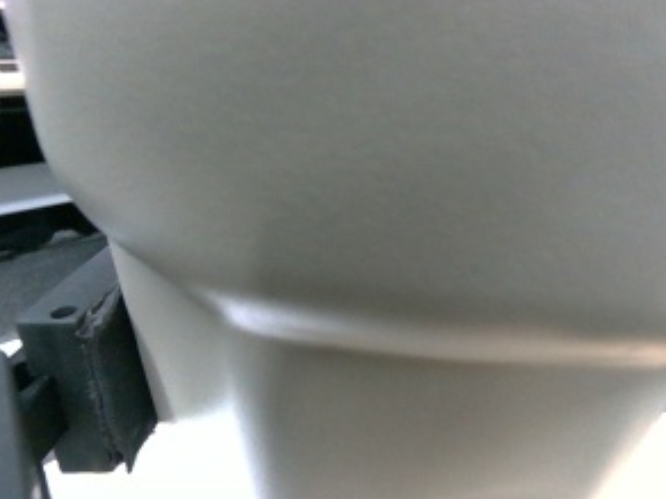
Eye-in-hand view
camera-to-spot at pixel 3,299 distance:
1.7 m
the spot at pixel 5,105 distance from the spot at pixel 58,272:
0.6 m
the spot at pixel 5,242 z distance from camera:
1.8 m
